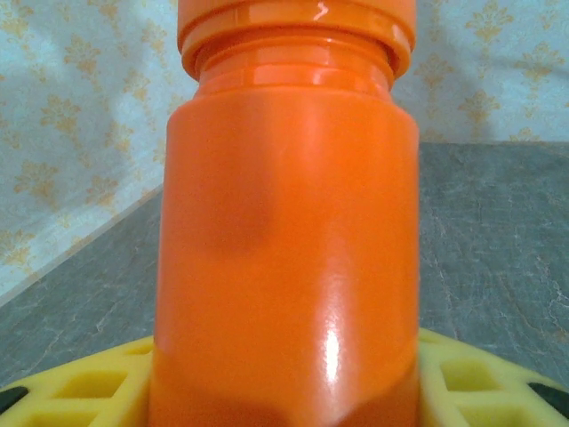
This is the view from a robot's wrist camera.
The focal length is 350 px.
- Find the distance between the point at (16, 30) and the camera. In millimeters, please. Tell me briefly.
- In this image, the depth of the point at (16, 30) is roughly 428 mm.
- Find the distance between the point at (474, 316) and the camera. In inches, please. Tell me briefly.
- Relative to the camera, the point at (474, 316) sits at a depth of 11.0 in.
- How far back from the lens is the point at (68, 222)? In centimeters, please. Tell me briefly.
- In camera coordinates, the point at (68, 222) has a depth of 50.7 cm.
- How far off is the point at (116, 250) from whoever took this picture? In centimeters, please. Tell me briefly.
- From where the picture was taken, the point at (116, 250) is about 46.4 cm away.
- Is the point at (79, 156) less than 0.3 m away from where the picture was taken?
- nope
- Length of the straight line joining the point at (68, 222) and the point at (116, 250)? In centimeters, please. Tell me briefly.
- The real-world distance between the point at (68, 222) and the point at (116, 250) is approximately 10.7 cm.
